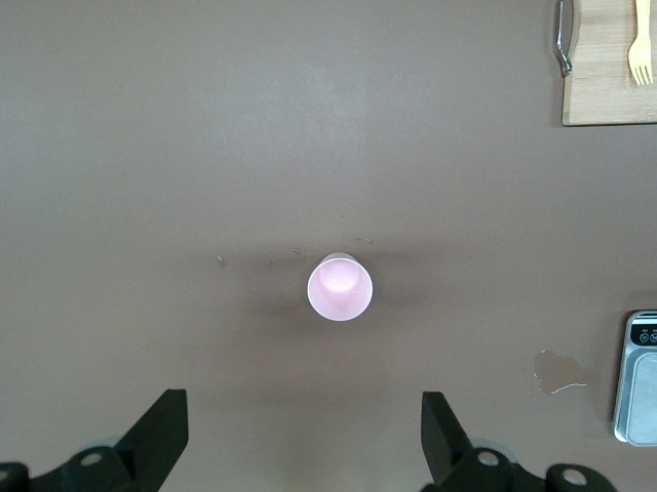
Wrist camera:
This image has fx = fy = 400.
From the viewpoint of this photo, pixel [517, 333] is 57.1 cm away.
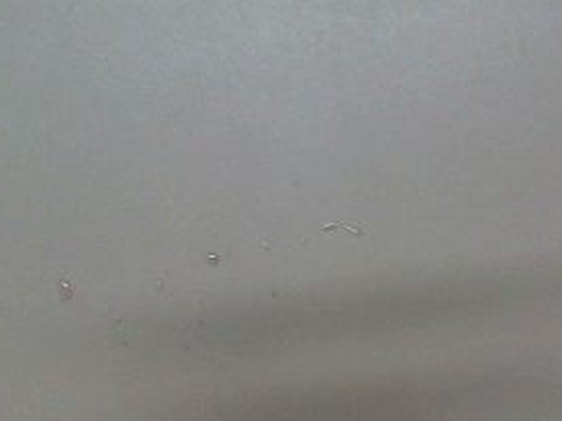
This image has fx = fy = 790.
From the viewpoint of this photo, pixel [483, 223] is 53.7 cm away.
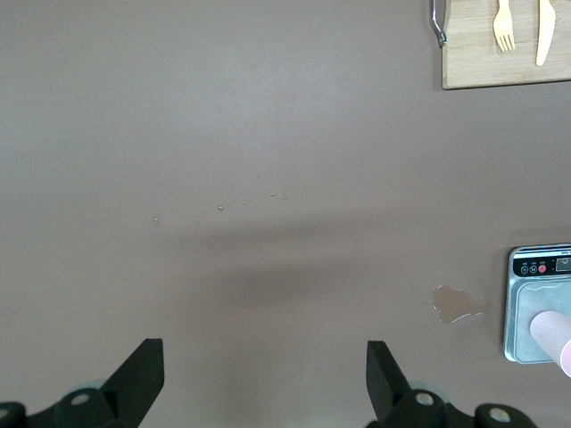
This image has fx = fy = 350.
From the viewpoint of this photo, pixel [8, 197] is 53.4 cm away.
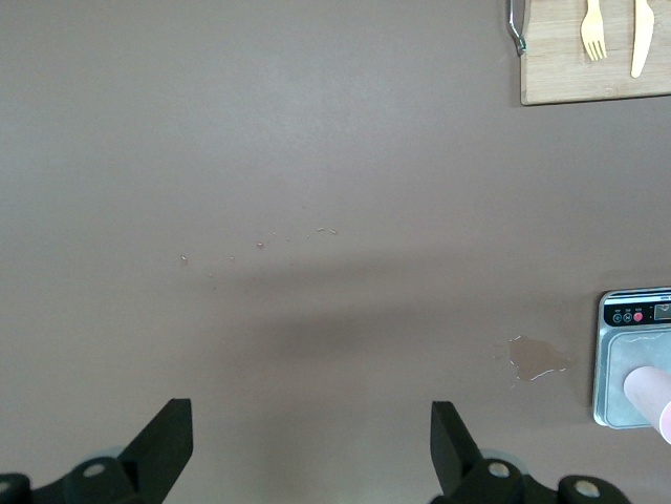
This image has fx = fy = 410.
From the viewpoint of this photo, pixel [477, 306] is 56.8 cm away.
